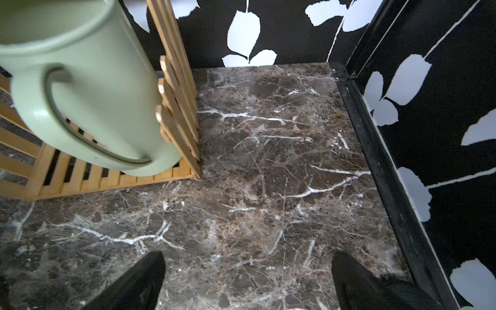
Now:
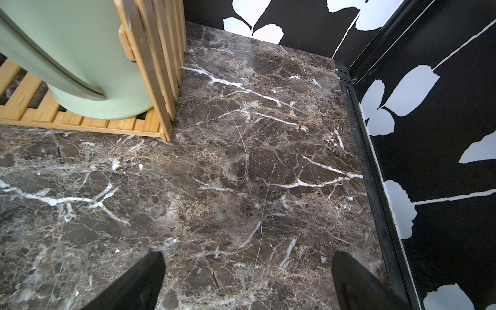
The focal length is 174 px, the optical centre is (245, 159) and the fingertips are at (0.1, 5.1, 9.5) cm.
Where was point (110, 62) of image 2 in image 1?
[151, 139]
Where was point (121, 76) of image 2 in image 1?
[159, 144]
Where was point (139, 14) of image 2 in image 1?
[168, 111]
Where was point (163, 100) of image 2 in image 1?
[189, 150]
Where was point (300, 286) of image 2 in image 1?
[323, 278]
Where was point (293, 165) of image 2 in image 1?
[303, 175]
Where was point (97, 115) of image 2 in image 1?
[146, 174]
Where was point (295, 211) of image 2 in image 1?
[311, 216]
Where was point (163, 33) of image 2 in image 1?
[182, 106]
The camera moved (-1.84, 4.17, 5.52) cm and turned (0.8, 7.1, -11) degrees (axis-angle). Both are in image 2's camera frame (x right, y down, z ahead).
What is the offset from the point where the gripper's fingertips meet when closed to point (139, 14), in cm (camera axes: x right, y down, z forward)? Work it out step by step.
Match in image 1: (168, 111)
Lens distortion: small
With the camera's turn undone = (168, 111) rotated by (-0.8, -7.1, 11) degrees = (152, 94)
Parallax in y = 94 - 14 = 80 px
Pixels from centre = 94 - 159 = -65 px
Depth = (focal length × move down - pixels from centre × move ahead) / parallax = (174 × 4.17 - (-65) × 5.52) / 80 = (725.58 - (-358.8)) / 80 = 1084.38 / 80 = 13.6 cm
Right of the camera ≈ -8.4 cm
Down from the camera ≈ -10.6 cm
From the fingertips = (right, down, depth) - fingertips = (-8.4, -10.6, 13.6) - (0.1, 5.1, 9.5) = (-8.5, -15.7, 4.1) cm
Would closing now pinch that exact spot? no
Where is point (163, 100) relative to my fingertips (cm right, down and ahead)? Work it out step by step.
Match in image 1: (189, 150)
Lens distortion: small
With the camera's turn undone = (189, 150) rotated by (-0.8, -7.1, 11) degrees = (167, 139)
Parallax in y = 139 - 100 = 39 px
Pixels from centre = 139 - 159 = -20 px
Depth = (focal length × move down - pixels from centre × move ahead) / parallax = (174 × 4.17 - (-20) × 5.52) / 39 = (725.58 - (-110.4)) / 39 = 835.98 / 39 = 21.4 cm
Right of the camera ≈ -10.2 cm
Down from the camera ≈ -6.7 cm
From the fingertips = (right, down, depth) - fingertips = (-10.2, -6.7, 21.4) - (0.1, 5.1, 9.5) = (-10.3, -11.8, 11.9) cm
Would closing now pinch that exact spot? no
